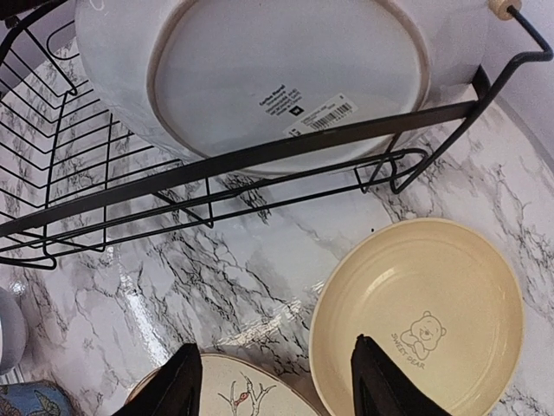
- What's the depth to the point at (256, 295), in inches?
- 10.1 in
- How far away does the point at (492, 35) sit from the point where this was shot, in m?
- 0.258 m
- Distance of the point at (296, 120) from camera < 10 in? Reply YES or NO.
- YES
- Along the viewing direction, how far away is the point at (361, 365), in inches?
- 3.3 in
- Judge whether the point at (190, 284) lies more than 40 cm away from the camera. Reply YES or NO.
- NO
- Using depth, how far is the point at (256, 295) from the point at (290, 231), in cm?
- 6.5 cm
